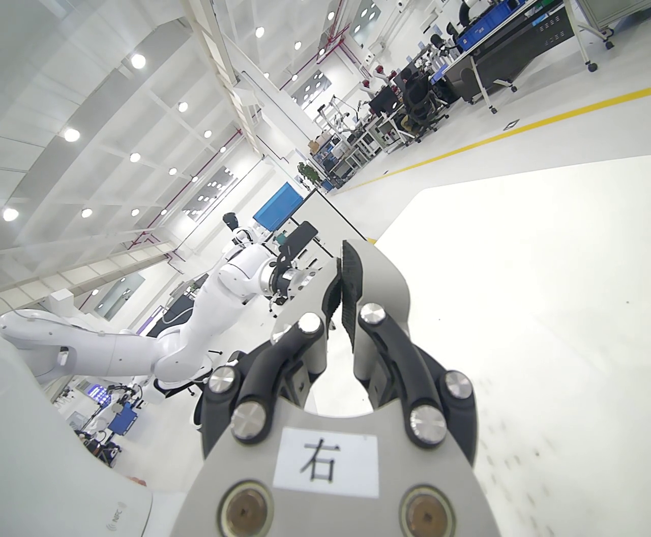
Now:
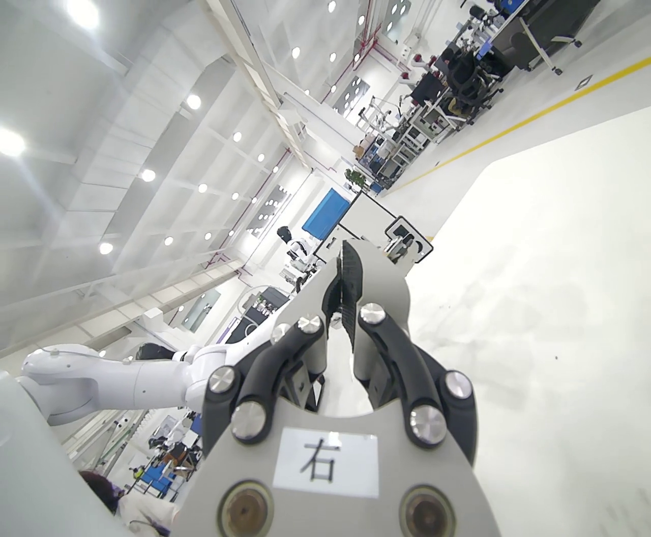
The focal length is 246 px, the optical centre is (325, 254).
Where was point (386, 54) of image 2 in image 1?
[351, 55]
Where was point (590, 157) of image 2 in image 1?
[477, 201]
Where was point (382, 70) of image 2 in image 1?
[345, 71]
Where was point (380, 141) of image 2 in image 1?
[336, 141]
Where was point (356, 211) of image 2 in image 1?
[309, 208]
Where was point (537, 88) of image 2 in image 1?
[476, 121]
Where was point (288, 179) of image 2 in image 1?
[236, 162]
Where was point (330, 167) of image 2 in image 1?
[282, 156]
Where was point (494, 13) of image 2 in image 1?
[451, 45]
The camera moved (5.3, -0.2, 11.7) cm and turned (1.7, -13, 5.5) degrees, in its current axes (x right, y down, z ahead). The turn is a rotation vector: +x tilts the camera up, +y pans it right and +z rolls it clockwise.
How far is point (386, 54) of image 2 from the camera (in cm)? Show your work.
Same point in image 1: (351, 55)
Lens distortion: small
With the camera's turn undone = (351, 55) rotated by (-1.7, 13, -5.5) degrees = (389, 55)
Disparity in x = 389 − 386 = 3 px, too small to triangulate
Depth ≈ 538.1 cm
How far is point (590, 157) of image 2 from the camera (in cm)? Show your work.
Same point in image 1: (477, 201)
Lens distortion: too large to triangulate
Depth ≈ 29.5 cm
